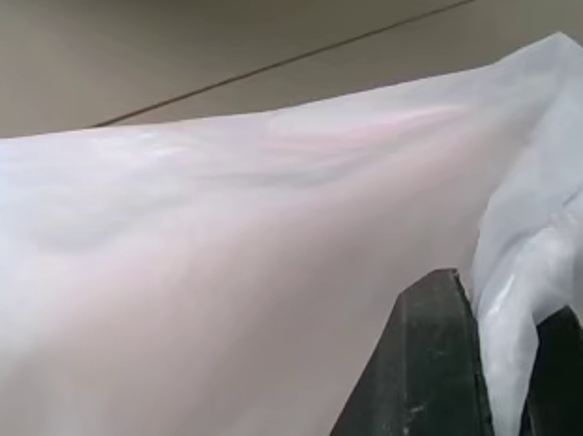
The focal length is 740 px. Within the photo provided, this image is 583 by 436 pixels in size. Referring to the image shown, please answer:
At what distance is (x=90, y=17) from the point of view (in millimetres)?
300

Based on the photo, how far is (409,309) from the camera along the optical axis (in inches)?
2.87

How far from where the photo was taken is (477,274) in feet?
0.256

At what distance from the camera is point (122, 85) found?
282mm

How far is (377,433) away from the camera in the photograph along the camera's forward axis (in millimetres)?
62

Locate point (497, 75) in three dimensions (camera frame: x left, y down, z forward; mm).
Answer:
(-38, -26, 134)

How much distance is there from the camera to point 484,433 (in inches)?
2.37

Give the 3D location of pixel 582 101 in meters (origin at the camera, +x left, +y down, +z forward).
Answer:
(-0.043, -0.018, 0.107)

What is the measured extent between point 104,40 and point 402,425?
0.260m

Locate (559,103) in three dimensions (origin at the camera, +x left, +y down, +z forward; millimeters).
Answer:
(-41, -18, 111)

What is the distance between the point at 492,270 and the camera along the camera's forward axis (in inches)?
2.97

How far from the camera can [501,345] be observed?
67mm

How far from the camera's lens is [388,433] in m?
0.062
